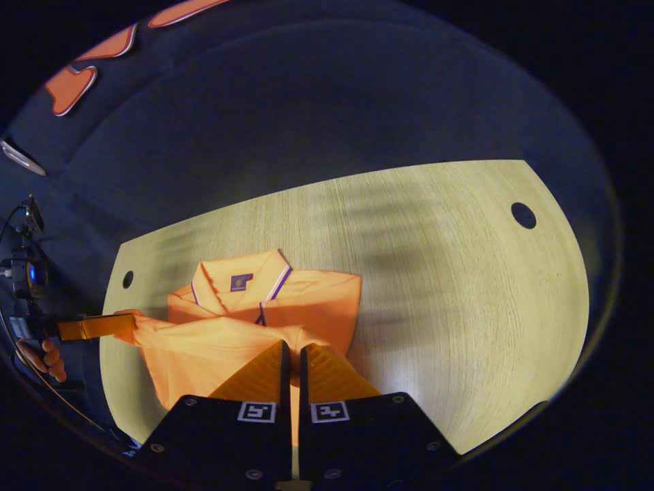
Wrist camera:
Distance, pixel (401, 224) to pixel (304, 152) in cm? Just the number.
17.9
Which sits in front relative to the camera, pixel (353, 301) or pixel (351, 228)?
pixel (353, 301)
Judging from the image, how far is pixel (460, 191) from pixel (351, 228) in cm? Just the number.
20.3
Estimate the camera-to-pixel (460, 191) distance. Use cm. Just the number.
30.1
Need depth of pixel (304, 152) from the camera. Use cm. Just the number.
28.7
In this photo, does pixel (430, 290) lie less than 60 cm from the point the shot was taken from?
yes
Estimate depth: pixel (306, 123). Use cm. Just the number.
23.5
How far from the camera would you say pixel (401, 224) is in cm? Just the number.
29.5
